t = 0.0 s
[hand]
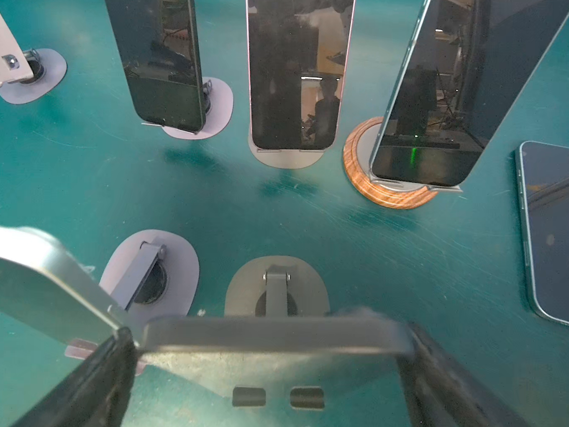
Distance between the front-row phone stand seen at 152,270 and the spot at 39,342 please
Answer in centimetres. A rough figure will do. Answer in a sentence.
As the crow flies, the front-row phone stand seen at 152,270 to the spot at 39,342 is 10 cm.
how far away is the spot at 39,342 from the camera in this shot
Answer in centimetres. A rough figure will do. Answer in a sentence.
The estimated depth of the spot at 39,342 from the camera is 22 cm.
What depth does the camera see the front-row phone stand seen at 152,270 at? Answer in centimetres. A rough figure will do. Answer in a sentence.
The front-row phone stand seen at 152,270 lies at roughly 23 cm from the camera.
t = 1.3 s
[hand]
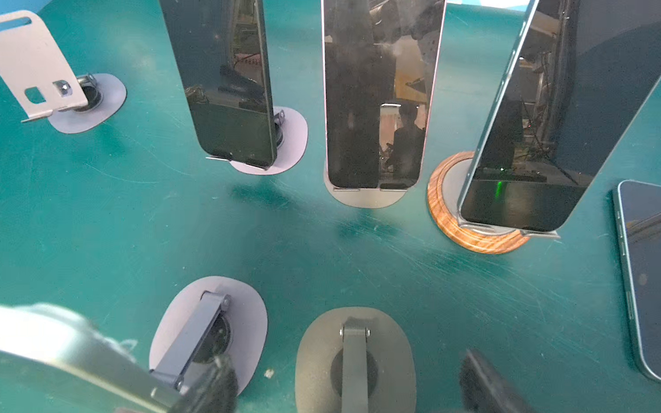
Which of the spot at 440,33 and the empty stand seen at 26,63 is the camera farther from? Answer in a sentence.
Comparing the empty stand seen at 26,63 and the spot at 440,33, the more distant object is the empty stand seen at 26,63.
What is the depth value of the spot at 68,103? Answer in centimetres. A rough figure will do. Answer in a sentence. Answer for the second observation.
From the look of it, the spot at 68,103 is 30 cm from the camera.
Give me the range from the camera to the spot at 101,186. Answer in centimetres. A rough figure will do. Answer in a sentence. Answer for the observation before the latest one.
The spot at 101,186 appears at a camera distance of 26 cm.
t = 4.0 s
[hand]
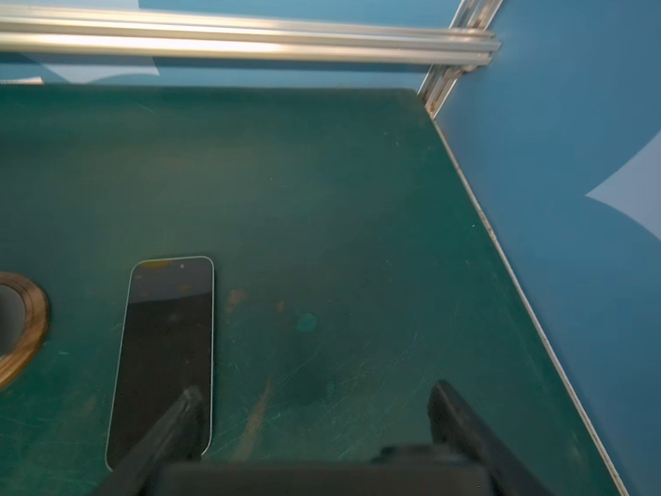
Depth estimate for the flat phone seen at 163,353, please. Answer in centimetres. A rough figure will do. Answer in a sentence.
Measured from the camera, the flat phone seen at 163,353 is 23 cm away.
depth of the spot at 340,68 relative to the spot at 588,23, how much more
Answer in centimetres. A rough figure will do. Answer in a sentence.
The depth gap between the spot at 588,23 and the farther spot at 340,68 is 12 cm.
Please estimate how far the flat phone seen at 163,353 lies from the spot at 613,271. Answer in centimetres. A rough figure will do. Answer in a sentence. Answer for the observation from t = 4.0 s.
Measured point to point, the flat phone seen at 163,353 and the spot at 613,271 are 41 cm apart.
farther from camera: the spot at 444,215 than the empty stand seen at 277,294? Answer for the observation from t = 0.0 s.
yes
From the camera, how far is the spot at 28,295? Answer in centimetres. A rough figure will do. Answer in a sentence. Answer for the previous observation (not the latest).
The picture puts the spot at 28,295 at a depth of 25 cm.
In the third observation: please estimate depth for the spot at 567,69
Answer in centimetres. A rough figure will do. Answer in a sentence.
Seen from the camera, the spot at 567,69 lies at a depth of 31 cm.
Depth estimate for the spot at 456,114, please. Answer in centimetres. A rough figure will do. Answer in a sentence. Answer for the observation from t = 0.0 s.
The camera is separated from the spot at 456,114 by 19 cm.
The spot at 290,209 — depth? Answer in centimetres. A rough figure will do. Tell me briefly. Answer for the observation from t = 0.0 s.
The spot at 290,209 sits 26 cm from the camera.
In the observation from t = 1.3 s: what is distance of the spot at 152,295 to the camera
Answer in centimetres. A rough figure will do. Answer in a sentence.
The distance from the camera to the spot at 152,295 is 24 cm.
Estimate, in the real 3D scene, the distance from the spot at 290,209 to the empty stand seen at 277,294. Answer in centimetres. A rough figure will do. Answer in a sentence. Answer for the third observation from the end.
The 3D distance between the spot at 290,209 and the empty stand seen at 277,294 comes to 7 cm.
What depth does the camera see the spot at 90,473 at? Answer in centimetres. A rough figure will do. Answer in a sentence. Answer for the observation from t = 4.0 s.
The distance from the camera to the spot at 90,473 comes out to 20 cm.
